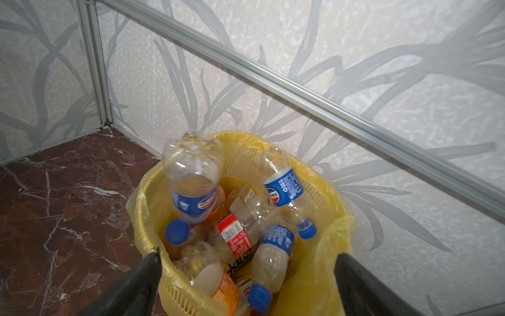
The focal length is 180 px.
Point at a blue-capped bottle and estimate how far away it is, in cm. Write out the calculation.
Location: (284, 188)
Opposite edges: (273, 201), (302, 186)
Span in the image = sqrt((302 - 273)^2 + (201 - 186)^2) = 33 px
Actual span ≈ 5.3 cm
Depth = focal length * actual span / span in the image = 180 * 5.3 / 33 = 28.9 cm
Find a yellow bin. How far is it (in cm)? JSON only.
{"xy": [307, 295], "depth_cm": 22.0}
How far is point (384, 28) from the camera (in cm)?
27.8
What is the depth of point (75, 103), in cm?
59.4
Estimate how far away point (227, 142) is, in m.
0.320
